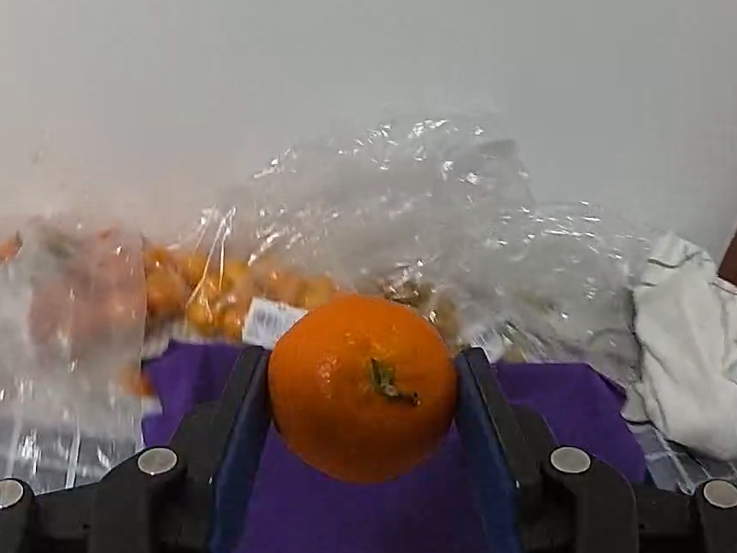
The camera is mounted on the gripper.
Q1. will need to grip the orange, how wide is it
[millimeters]
A1. 39

Q2. Range to the orange in millimeters?
A2. 97

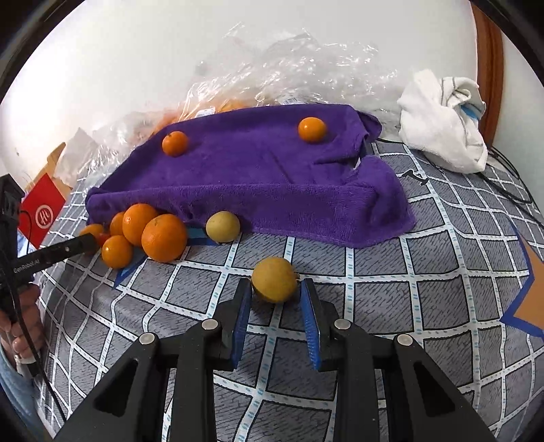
Q3. will need to grip the yellow-brown round fruit, how wide is it
[millimeters]
A3. 28

Q4. Range to the yellow-brown round fruit in millimeters?
A4. 115

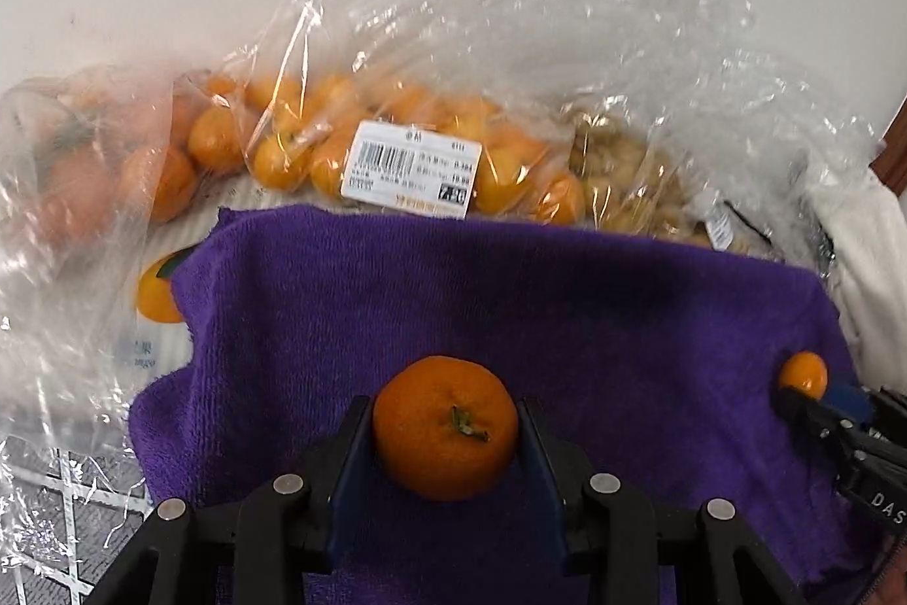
Q5. will need to grip the mandarin, how wide is it
[millimeters]
A5. 38

Q6. Range to the mandarin in millimeters?
A6. 96

